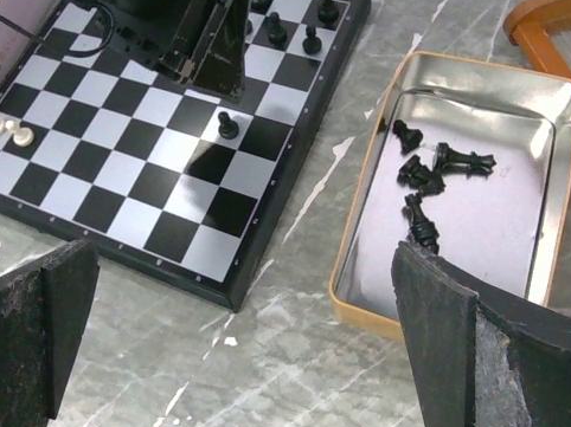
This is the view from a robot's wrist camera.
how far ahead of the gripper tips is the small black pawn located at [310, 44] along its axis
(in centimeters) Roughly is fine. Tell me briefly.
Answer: 28 centimetres or so.
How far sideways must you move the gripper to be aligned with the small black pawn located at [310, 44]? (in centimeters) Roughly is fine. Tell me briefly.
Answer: My estimate is 4 centimetres to the right.
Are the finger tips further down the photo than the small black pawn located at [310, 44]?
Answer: Yes.
